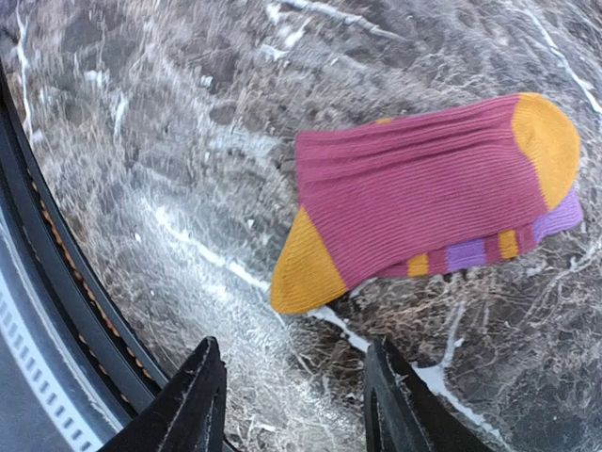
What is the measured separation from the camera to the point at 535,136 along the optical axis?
0.441 feet

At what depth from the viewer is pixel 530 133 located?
13.6 cm

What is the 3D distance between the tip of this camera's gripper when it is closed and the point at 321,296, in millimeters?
68

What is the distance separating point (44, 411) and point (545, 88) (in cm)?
42.9

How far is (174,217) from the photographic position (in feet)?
0.573

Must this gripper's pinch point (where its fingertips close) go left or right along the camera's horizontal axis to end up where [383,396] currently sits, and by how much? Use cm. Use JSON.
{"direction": "right", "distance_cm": 1.9}

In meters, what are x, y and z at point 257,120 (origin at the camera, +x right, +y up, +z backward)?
(-0.019, 0.060, -0.174)

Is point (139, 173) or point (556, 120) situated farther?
point (139, 173)

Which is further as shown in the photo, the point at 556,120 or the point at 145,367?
the point at 145,367

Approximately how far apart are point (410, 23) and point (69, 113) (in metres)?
0.253

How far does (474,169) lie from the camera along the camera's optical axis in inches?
5.56

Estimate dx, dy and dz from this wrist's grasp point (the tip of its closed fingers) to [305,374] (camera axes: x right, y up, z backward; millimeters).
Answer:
(6, -47, -76)

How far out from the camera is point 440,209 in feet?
0.467

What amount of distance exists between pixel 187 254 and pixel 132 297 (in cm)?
4.6

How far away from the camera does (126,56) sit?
19.5 cm

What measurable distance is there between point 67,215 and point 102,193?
0.037m

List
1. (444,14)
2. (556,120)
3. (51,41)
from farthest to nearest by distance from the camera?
(51,41)
(444,14)
(556,120)

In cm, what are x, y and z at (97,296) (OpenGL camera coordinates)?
(-12.4, -4.4, -17.7)

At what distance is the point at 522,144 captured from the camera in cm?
13.7

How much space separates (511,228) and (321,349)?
11.6cm

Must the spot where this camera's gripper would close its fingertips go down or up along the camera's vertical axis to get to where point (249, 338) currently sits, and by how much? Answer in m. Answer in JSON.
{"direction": "down", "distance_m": 0.029}

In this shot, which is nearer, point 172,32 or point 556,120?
point 556,120

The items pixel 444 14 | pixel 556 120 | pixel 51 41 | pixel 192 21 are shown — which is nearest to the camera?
pixel 556 120

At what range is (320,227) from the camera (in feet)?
0.487

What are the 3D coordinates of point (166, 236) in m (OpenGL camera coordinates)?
(-0.072, -0.006, -0.174)

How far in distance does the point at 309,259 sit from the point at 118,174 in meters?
0.132

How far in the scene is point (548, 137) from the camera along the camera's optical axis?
132 millimetres
